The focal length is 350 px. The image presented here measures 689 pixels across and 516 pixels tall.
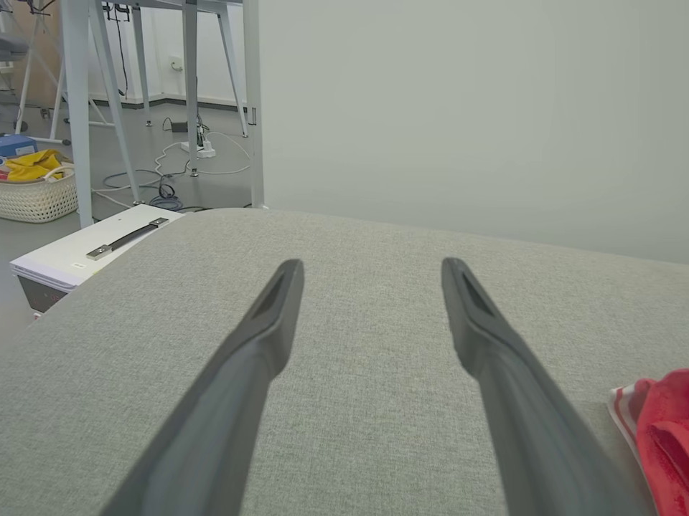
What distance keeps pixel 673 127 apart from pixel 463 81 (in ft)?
1.260

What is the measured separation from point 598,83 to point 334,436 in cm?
69.0

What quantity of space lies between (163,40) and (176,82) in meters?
0.327

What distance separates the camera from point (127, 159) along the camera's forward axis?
1.277 meters

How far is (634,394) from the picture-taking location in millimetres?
230

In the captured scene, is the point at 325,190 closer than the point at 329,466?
No

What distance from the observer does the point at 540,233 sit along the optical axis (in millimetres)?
718

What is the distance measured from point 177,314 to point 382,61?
1.781ft

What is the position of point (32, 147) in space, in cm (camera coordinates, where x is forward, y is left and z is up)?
(131.2, 118.7, 42.2)

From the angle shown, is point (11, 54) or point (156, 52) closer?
point (11, 54)

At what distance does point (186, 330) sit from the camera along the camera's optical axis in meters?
0.303

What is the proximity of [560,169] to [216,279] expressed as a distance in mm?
643

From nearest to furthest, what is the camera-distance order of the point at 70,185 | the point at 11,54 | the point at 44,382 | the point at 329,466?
the point at 329,466
the point at 44,382
the point at 70,185
the point at 11,54

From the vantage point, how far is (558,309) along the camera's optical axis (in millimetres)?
347

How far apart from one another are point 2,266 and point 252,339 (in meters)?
1.297

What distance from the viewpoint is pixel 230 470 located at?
0.064 metres

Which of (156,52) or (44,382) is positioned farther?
(156,52)

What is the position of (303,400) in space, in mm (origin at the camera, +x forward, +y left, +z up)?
(253, 29, -101)

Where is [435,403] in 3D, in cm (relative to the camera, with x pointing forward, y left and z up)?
(25.4, -6.6, -10.6)

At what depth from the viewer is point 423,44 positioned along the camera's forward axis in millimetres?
582

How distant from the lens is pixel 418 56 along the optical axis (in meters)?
0.593

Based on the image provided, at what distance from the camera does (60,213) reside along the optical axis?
1.197 metres

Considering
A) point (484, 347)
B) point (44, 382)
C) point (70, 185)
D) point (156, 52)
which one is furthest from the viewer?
point (156, 52)
